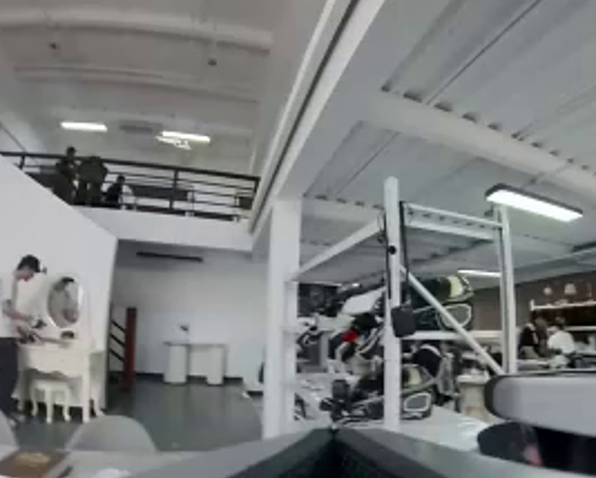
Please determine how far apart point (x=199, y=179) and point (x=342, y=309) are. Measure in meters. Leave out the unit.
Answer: 5.15
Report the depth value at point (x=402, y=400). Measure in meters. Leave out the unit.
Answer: 1.48
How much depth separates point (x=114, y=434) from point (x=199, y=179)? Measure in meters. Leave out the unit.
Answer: 5.07
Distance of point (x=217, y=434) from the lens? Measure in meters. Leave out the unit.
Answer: 3.35
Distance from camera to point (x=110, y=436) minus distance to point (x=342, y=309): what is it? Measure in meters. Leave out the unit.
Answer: -0.61
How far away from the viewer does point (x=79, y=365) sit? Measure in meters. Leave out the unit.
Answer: 3.25
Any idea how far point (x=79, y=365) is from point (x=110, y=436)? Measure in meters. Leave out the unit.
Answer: 2.77
